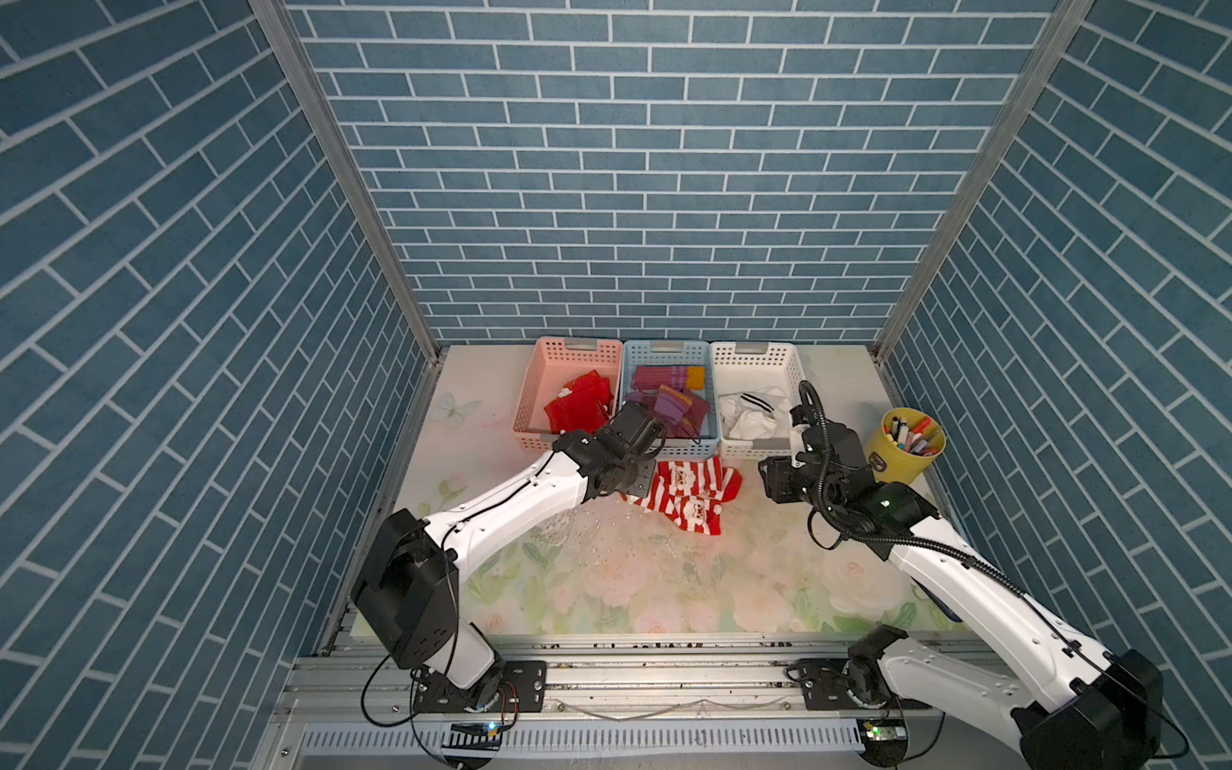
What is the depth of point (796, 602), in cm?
84.0
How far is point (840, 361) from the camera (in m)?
1.24
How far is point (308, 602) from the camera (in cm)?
80.5
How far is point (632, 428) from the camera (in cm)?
63.8
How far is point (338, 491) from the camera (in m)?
0.89
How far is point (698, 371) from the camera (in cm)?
114.0
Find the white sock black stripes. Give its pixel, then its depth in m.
(756, 418), 1.005 m
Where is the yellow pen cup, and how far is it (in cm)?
(910, 440), 92.4 cm
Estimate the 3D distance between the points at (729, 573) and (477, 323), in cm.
84.2
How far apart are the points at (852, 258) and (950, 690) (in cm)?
83.2
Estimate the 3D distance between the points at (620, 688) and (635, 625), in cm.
9.6
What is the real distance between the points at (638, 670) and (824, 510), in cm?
43.6
